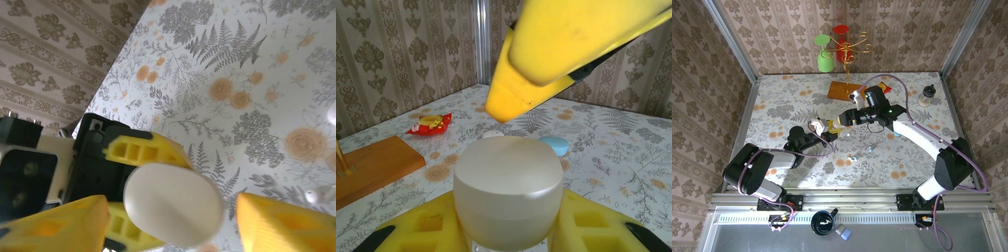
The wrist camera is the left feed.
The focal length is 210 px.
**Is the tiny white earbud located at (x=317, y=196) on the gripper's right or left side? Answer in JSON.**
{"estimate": "right"}

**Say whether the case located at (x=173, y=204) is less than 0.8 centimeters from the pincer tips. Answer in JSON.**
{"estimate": false}

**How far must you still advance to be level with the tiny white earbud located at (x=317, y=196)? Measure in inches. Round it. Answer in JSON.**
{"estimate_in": 4}

